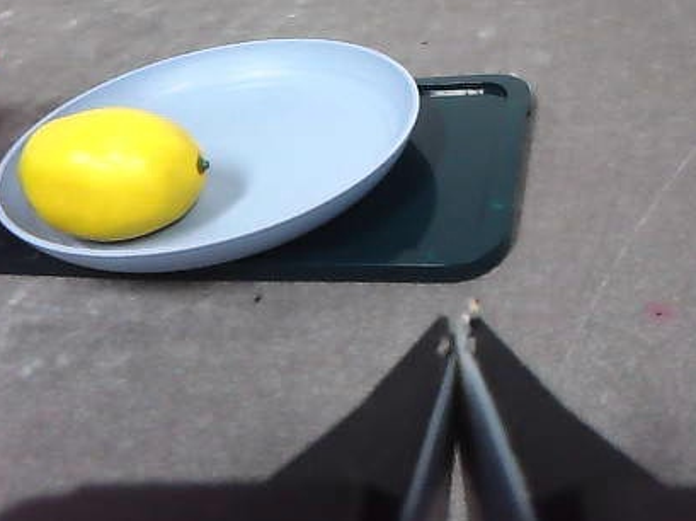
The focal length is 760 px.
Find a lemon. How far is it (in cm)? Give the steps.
Position in the image: (109, 174)
Edges: (97, 109), (129, 237)
Apparent size = sqrt((129 - 97)^2 + (237 - 109)^2) = 132 px
Actual size: about 5.5 cm
Depth = focal length * actual size / apparent size = 760 * 5.5 / 132 = 31.7 cm
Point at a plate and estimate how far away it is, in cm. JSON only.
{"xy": [302, 123], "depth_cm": 40.7}
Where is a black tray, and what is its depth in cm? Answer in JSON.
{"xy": [438, 220], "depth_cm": 33.6}
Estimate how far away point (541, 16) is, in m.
0.513
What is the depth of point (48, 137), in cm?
31.8
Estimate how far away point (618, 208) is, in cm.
33.7
